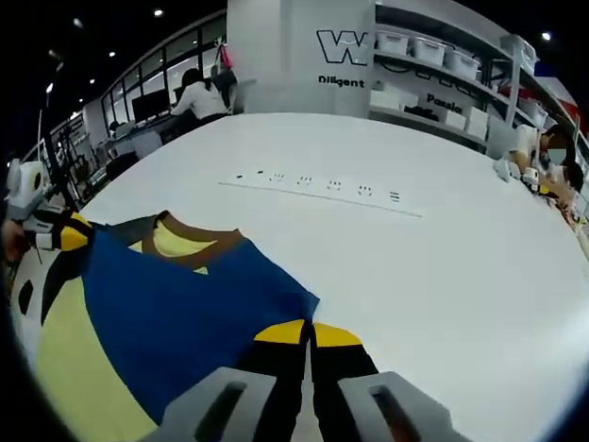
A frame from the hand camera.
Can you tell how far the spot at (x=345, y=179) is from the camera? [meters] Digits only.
0.278
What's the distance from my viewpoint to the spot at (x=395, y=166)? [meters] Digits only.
0.322
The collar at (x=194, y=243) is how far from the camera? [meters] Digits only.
0.188
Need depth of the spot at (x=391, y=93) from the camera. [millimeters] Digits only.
1354
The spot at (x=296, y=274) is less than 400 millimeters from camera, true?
Yes
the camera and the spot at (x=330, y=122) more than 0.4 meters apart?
Yes
